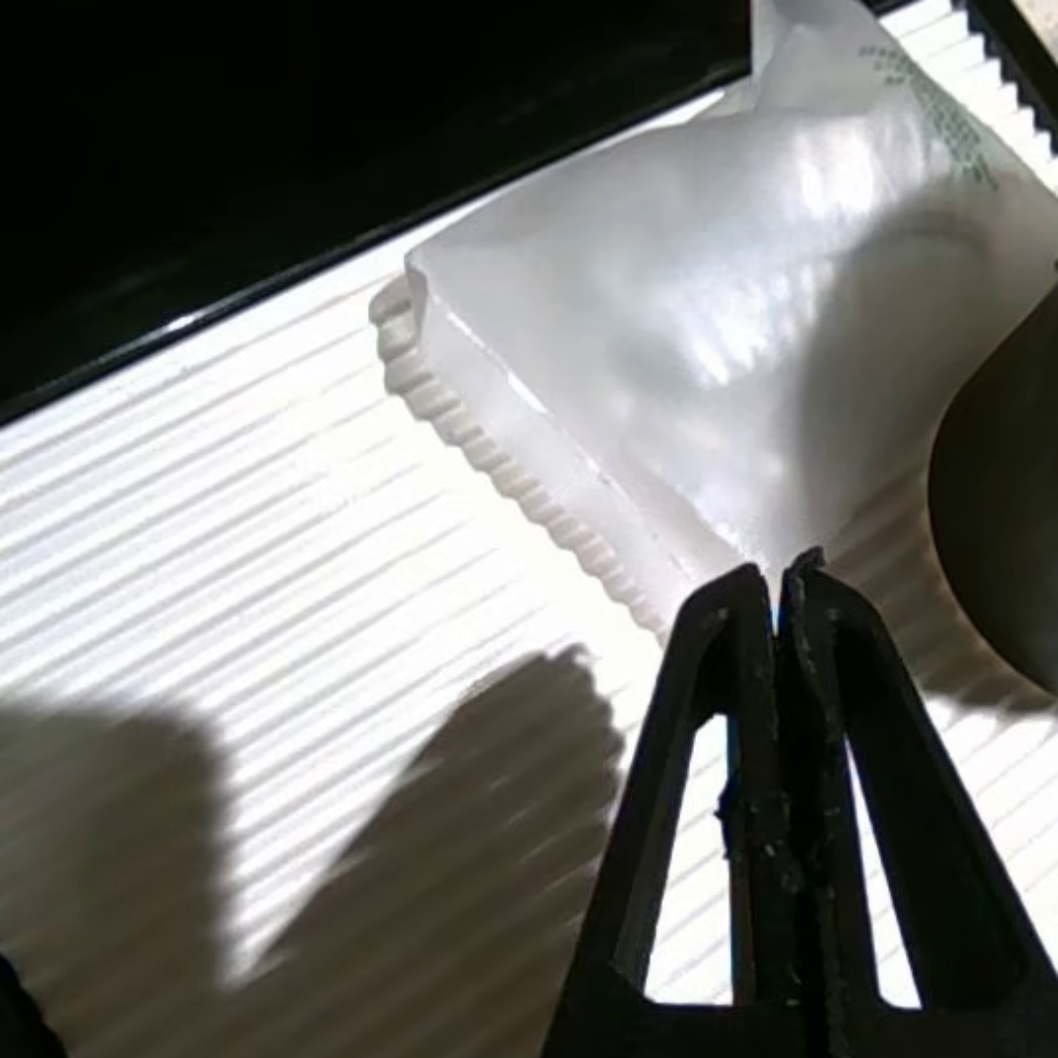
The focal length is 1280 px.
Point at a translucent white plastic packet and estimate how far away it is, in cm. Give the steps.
Location: (714, 310)
Edges: (620, 142), (903, 472)
Apparent size = sqrt((903 - 620)^2 + (472 - 142)^2) = 435 px
Actual size: about 6.0 cm
Depth = focal length * actual size / apparent size = 1280 * 6.0 / 435 = 17.7 cm
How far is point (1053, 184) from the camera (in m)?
0.21
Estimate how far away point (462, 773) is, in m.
0.16
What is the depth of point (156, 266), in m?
0.17
